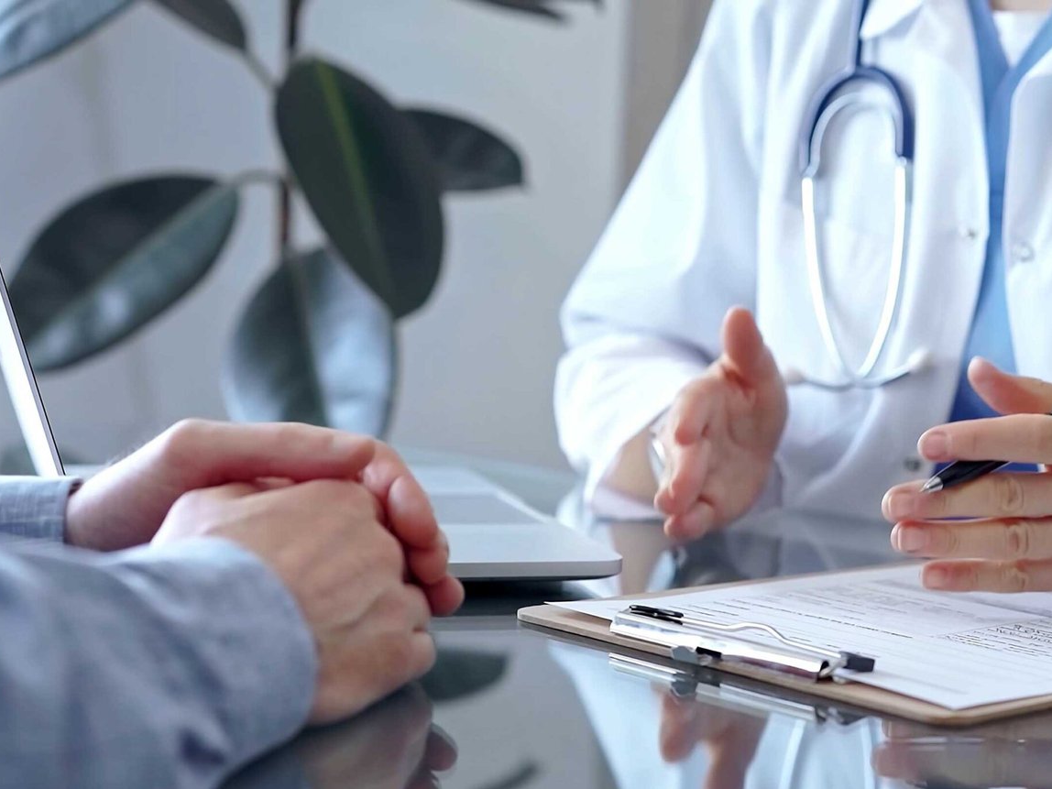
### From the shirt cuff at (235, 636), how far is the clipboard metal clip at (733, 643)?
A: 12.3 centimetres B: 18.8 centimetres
B

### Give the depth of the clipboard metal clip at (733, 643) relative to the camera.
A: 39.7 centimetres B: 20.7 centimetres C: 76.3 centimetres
C

